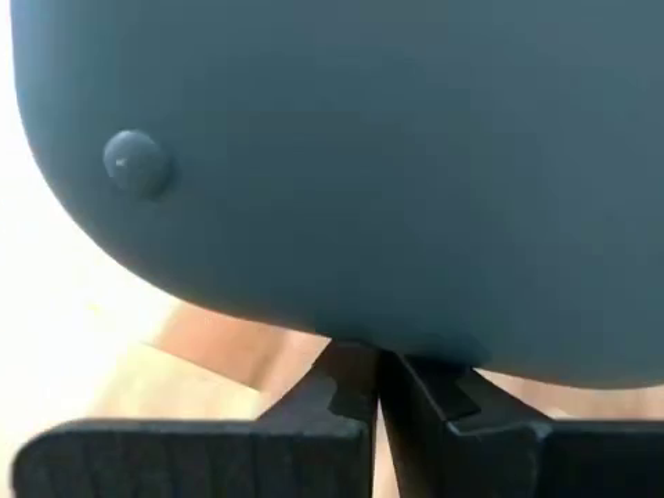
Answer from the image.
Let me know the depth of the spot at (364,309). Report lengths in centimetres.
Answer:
7.3 centimetres
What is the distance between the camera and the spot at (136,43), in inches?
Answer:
2.2 inches
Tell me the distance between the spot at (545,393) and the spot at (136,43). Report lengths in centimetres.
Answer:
15.8 centimetres
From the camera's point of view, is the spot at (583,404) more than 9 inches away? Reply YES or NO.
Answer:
NO
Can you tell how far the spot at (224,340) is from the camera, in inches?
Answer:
5.9 inches
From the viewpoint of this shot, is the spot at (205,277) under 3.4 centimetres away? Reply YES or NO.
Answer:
NO
